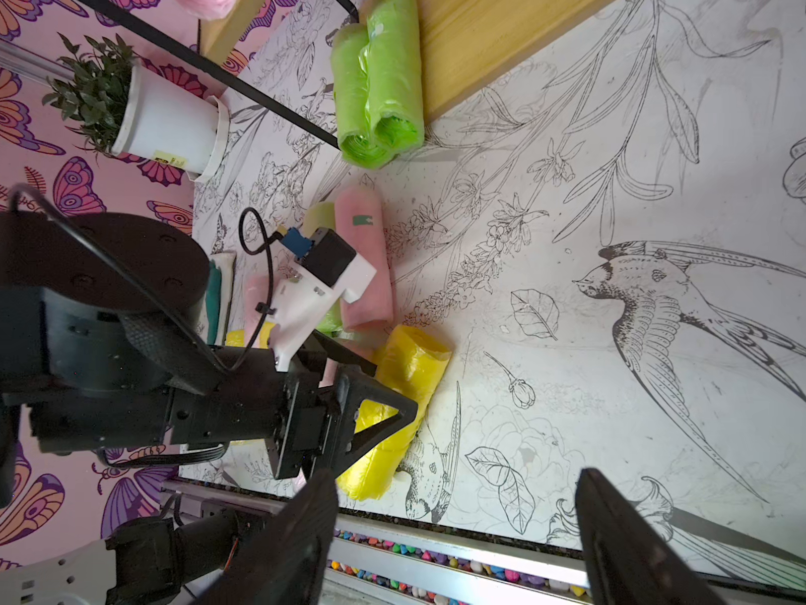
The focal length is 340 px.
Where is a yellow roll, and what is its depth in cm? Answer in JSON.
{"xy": [414, 356], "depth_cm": 28.8}
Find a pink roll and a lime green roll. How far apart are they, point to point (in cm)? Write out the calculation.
Pink roll: at (367, 313), depth ≈ 31.5 cm
Lime green roll: at (394, 64), depth ≈ 31.1 cm
Difference in the image plane ≈ 21.4 cm
Depth difference = 31.5 - 31.1 = 0.4 cm
Distance = √(difference in the image plane² + depth difference²) = √(21.4² + 0.4²) = 21.4 cm
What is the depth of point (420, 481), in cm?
31.2
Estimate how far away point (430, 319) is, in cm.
32.5
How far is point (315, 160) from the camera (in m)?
0.477
